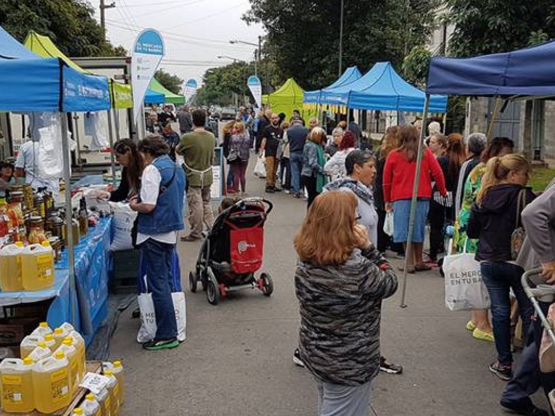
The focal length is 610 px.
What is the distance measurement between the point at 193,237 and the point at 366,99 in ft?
18.1

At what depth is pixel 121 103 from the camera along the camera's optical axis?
8694mm

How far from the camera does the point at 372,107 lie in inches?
520

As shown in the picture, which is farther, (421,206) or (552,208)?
(421,206)

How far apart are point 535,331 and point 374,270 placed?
1651 mm

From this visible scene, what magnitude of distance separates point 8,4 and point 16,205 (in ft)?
55.9

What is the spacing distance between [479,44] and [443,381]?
843 centimetres

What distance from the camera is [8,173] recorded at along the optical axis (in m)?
8.22

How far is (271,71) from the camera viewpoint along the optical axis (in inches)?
2153

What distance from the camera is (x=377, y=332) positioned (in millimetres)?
3246

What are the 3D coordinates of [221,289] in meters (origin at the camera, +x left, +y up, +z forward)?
(0.62, -0.91, 6.82)

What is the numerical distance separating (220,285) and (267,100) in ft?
66.7

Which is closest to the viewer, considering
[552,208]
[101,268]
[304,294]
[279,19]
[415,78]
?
[304,294]

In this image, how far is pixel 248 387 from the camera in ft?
15.5

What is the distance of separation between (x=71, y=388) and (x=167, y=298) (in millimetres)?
1751

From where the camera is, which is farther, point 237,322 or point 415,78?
point 415,78

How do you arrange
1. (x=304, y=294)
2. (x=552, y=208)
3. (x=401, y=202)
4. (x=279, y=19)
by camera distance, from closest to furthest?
(x=304, y=294) < (x=552, y=208) < (x=401, y=202) < (x=279, y=19)

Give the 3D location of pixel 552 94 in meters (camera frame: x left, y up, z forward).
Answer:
(-2.74, 1.14, 6.12)

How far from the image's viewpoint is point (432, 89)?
18.0ft

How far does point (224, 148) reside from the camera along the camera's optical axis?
1398cm

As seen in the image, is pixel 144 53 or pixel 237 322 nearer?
pixel 237 322

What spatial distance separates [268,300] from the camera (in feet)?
22.8

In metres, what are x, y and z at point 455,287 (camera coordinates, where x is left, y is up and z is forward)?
(-1.51, -0.67, 5.18)
